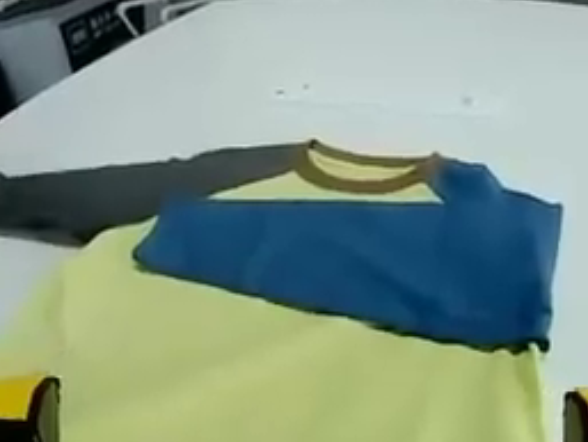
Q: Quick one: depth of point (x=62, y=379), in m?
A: Close to 0.272 m.
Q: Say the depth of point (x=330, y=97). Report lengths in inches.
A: Point (x=330, y=97) sits about 22.2 in away.
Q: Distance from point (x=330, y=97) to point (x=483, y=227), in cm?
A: Close to 29.4 cm.
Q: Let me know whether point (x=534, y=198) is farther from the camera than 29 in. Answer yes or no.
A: no
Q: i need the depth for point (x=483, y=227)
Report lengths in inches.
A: 13.0 in or so.
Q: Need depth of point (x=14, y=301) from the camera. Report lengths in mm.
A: About 337 mm from the camera.
